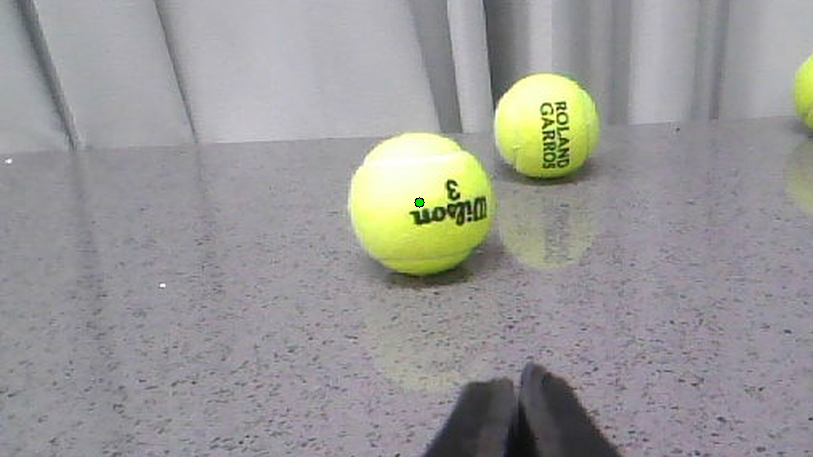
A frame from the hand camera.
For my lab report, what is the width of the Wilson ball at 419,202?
67 millimetres
